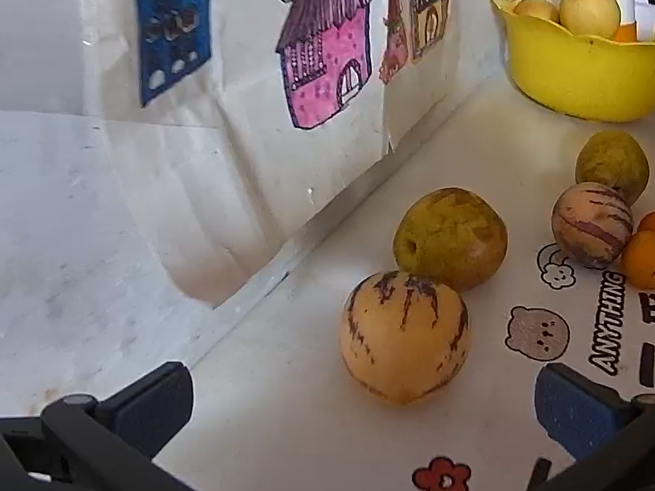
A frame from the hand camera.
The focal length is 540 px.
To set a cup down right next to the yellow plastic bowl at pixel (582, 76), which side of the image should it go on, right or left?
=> Right
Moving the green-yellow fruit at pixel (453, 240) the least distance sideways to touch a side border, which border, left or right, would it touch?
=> Right
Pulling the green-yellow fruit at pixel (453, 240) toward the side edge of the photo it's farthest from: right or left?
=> Left
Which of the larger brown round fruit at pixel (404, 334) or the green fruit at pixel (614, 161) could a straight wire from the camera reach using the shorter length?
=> The larger brown round fruit
